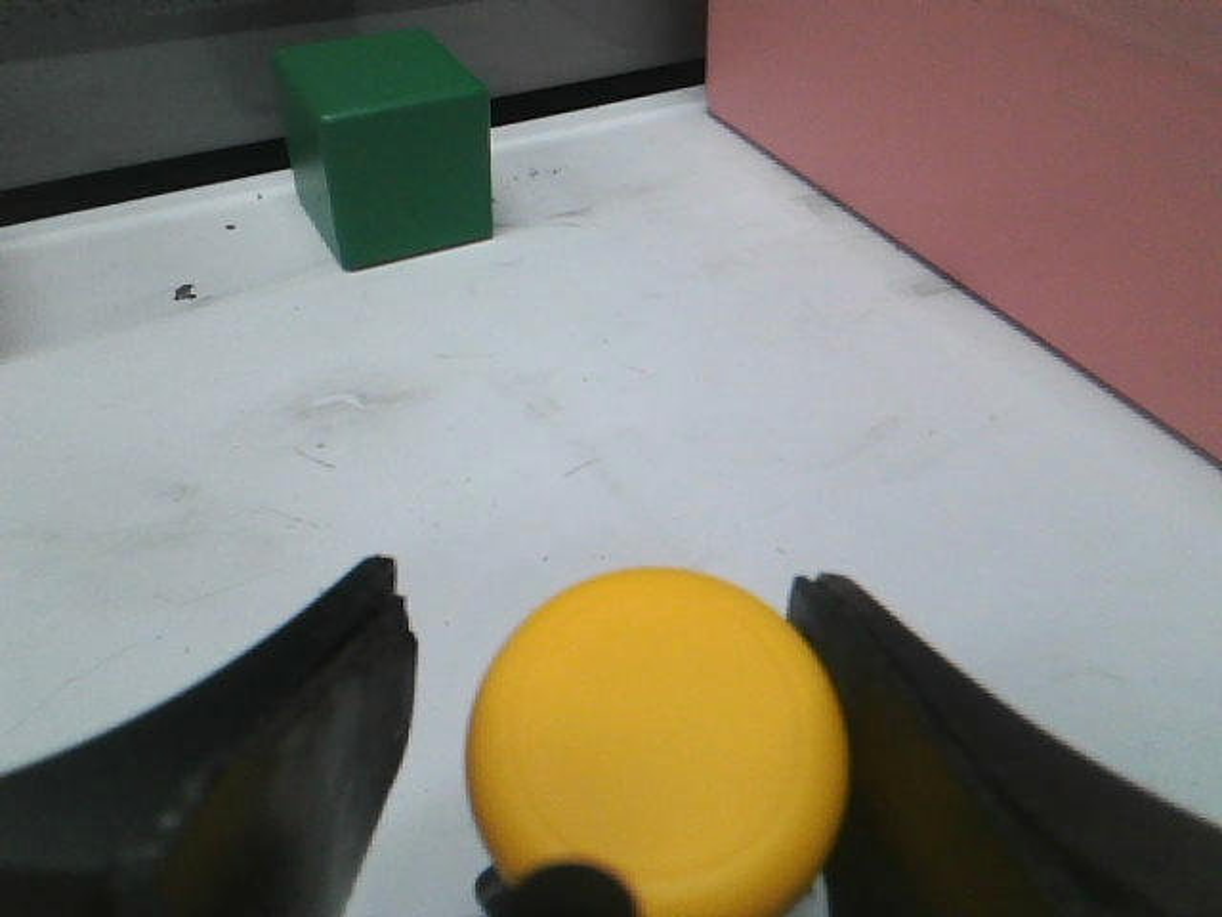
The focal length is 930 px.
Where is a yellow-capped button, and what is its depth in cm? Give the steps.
Location: (659, 744)
Opposite edges: (468, 743), (846, 743)
Size in the image = 846 - 468 = 378 px
Actual size: about 3.8 cm
Depth = focal length * actual size / size in the image = 930 * 3.8 / 378 = 9.3 cm
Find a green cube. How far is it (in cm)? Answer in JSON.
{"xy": [384, 113], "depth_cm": 25.4}
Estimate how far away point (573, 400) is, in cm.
24.3
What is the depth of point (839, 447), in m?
0.235
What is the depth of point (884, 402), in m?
0.248
